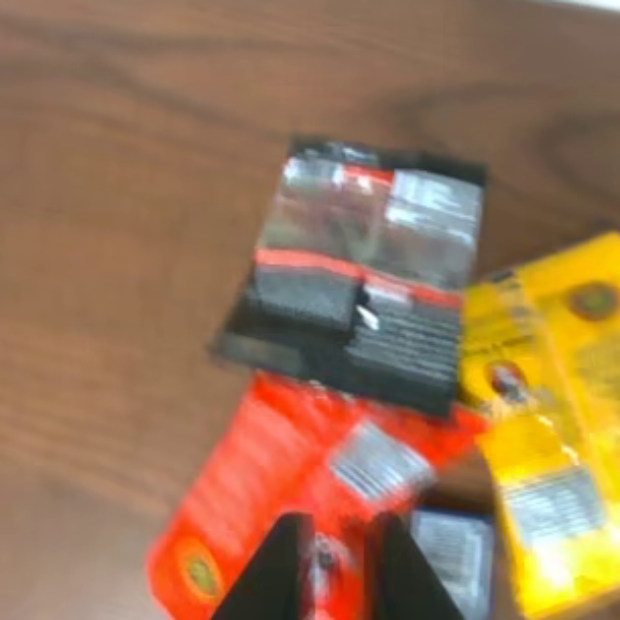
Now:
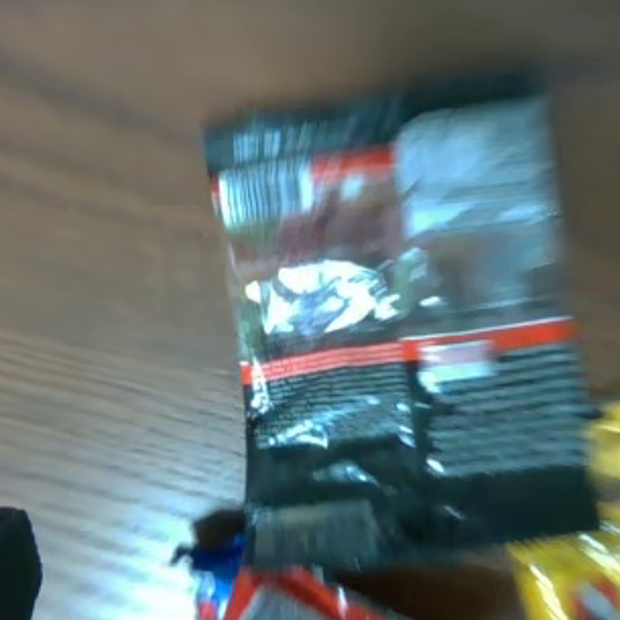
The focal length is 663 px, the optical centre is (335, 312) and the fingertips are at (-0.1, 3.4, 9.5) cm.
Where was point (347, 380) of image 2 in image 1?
[318, 277]
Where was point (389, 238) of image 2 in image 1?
[374, 214]
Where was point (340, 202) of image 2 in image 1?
[353, 189]
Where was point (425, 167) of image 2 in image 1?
[409, 189]
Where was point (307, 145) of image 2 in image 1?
[346, 158]
